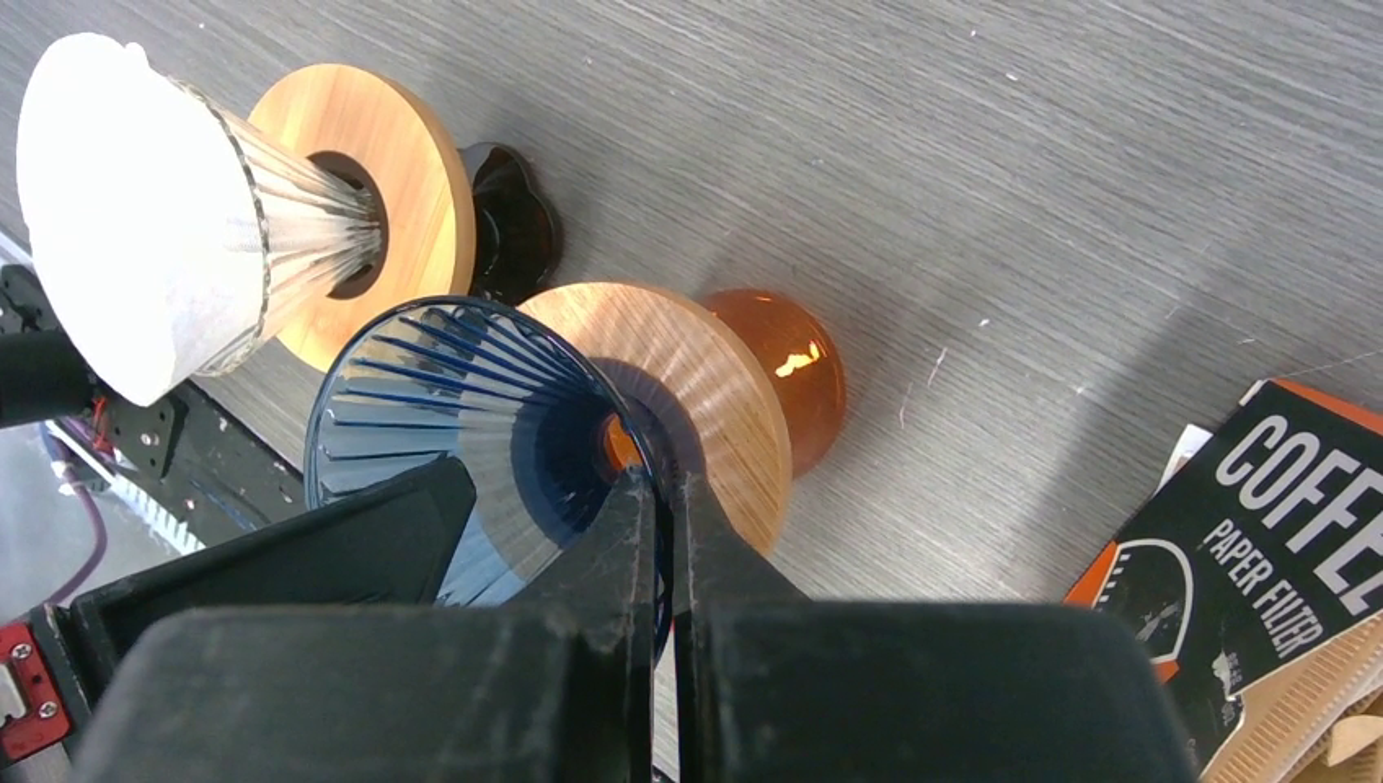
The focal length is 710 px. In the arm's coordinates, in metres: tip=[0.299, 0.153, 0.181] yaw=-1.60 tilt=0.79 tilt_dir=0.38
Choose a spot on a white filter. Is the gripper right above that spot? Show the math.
White filter: at (199, 232)
Spot straight below the gripper: (717, 451)
Gap right in the picture ≈ -0.136 m
Gap up in the picture ≈ 0.056 m
Picture right, in the arm's axes = (cos(yaw), sin(yaw)) = (cos(-1.60), sin(-1.60)) = (-0.029, -1.000)
Picture up, in the arm's axes = (-sin(yaw), cos(yaw)) = (1.000, -0.029)
Move = gap right × picture right + gap up × picture up = -0.136 × (-0.029, -1.000) + 0.056 × (1.000, -0.029) = (0.060, 0.134) m
Goal = tip + move = (0.299, 0.153) + (0.060, 0.134) = (0.359, 0.287) m
Length of the move = √(0.060² + 0.134²) = 0.147 m
Lined up (within 0.02 m)? 0.147 ≥ 0.02, so no
